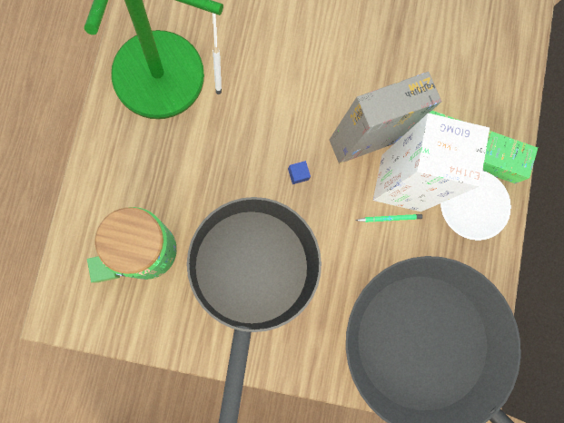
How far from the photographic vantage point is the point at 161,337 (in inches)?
29.03

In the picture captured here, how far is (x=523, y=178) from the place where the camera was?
0.789 meters

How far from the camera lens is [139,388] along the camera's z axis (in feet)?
5.281

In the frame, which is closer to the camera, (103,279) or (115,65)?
(103,279)

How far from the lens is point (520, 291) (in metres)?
1.218

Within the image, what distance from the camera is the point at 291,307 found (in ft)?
2.463

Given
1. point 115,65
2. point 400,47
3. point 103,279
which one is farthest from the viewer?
point 400,47

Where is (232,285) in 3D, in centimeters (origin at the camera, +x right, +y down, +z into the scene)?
(-7.0, 10.5, 75.4)

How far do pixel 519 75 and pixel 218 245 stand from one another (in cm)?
53.7

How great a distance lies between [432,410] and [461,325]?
12.6 cm

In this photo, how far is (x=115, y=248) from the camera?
23.87 inches

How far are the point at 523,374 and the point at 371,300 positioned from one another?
0.567 meters

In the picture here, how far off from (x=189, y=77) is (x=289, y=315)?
375mm

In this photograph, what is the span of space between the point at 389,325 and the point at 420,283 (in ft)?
0.251

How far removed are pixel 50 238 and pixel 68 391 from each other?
103.7cm

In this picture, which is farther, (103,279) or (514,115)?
(514,115)

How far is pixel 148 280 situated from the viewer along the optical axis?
0.747 m

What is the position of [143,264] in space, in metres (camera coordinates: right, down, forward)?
(-0.160, 0.061, 0.607)

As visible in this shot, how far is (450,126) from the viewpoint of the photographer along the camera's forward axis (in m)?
0.620

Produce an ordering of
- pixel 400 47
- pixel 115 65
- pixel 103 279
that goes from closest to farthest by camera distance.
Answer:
pixel 103 279, pixel 115 65, pixel 400 47

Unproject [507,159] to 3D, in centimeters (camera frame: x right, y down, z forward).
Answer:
(32.3, -7.5, 78.1)

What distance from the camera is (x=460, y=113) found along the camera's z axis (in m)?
0.830
